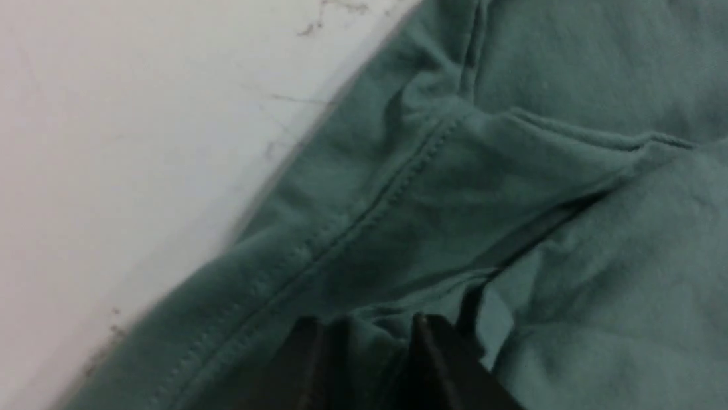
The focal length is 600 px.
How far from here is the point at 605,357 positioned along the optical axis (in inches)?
5.73

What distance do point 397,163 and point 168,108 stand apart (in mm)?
50

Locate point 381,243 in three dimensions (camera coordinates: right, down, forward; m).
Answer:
(0.004, 0.009, 0.132)

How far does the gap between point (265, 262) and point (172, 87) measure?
1.62 inches

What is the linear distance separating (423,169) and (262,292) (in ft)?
0.14

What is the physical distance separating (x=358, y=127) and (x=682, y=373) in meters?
0.10

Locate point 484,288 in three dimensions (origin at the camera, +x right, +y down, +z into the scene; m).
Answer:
(0.028, 0.019, 0.139)

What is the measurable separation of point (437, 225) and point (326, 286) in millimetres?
28

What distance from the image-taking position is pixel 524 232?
0.15 meters

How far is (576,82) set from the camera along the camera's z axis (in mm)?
147

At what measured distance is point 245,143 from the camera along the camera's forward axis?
5.08 inches

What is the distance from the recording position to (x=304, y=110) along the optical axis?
131 millimetres

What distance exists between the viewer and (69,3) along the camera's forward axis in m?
0.12

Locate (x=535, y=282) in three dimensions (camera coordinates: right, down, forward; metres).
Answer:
(0.041, 0.019, 0.146)

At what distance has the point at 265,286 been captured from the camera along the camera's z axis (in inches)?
4.96

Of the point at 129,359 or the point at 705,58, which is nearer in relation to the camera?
the point at 129,359

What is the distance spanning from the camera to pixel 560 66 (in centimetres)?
14.6

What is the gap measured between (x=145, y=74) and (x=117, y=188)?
24mm

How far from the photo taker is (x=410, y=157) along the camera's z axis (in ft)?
0.43

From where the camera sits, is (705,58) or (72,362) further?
(705,58)
